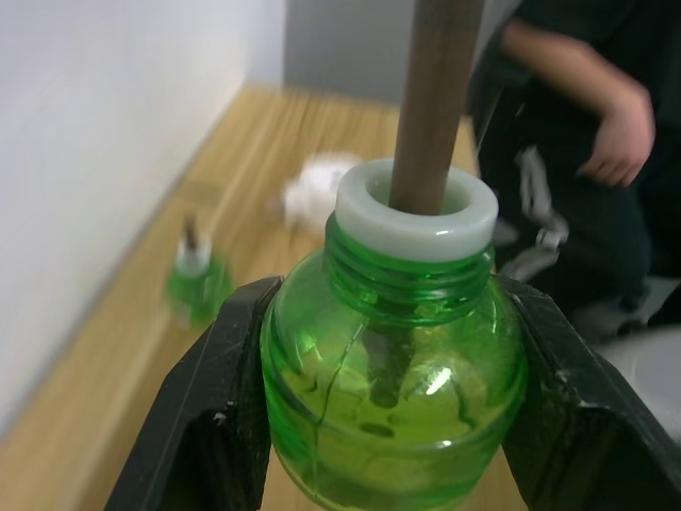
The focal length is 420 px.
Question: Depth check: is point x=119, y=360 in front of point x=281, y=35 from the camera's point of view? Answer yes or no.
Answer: Yes

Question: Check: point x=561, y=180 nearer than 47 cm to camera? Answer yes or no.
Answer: No

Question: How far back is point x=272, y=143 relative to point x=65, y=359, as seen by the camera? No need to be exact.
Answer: About 18 cm

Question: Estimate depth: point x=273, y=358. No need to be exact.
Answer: About 7 cm

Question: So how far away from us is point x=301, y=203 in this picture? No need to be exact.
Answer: About 34 cm

